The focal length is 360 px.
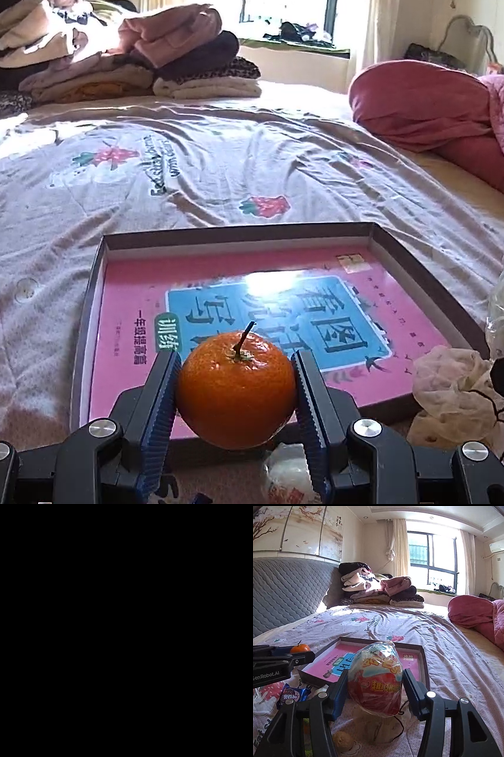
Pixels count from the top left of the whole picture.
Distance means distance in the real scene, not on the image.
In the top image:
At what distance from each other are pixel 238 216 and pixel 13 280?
276 mm

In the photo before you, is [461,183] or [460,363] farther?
[461,183]

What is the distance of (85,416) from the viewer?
0.19 meters

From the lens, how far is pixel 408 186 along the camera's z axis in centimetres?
60.3

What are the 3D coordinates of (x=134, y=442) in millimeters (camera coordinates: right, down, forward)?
(-26, 43, 71)

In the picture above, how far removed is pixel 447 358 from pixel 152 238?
0.28 meters

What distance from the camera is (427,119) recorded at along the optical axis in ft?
2.61

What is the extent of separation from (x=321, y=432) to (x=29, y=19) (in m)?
1.38

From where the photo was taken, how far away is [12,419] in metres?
0.18

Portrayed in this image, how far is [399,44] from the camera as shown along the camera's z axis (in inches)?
105.14

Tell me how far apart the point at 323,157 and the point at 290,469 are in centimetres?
58.6

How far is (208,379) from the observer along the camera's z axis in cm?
10.0

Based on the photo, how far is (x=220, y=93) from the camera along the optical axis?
1153 mm

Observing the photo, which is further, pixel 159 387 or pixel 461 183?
pixel 461 183

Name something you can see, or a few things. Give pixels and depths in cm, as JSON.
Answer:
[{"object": "shallow box", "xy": [418, 271], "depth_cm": 33.8}, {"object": "tangerine", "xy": [236, 391], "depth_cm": 9.7}]

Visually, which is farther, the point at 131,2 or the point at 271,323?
the point at 131,2

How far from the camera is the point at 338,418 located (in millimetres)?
84

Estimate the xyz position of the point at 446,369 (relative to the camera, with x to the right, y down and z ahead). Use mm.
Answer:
(118, 69, 187)
